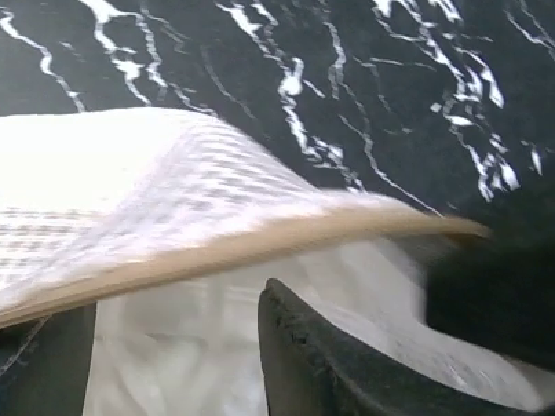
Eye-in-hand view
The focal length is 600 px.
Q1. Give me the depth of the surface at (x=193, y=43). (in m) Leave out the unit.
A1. 0.275

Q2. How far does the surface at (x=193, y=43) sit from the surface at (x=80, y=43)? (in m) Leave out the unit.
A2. 0.053

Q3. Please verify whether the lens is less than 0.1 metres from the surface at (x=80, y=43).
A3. No.

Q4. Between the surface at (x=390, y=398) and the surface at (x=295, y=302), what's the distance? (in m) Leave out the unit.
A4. 0.046

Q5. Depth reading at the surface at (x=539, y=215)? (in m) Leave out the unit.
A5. 0.085

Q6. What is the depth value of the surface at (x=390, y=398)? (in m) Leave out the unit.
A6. 0.078

